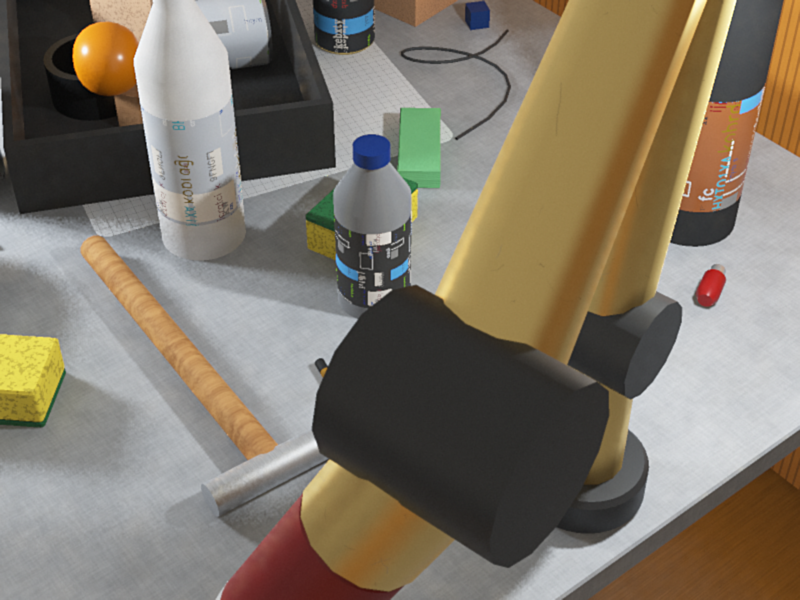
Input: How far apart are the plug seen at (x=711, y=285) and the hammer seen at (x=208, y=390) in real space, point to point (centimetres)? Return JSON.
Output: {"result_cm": 43.3}
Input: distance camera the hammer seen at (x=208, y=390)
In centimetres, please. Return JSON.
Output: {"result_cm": 103.4}
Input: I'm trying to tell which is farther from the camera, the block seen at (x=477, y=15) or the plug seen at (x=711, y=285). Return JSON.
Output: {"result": "block"}
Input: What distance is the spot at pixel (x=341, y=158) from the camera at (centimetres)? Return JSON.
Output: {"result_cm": 129.6}
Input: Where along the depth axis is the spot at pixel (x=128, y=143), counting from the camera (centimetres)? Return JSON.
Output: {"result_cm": 121.0}
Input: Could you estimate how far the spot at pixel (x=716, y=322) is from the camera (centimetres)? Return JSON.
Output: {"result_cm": 112.4}
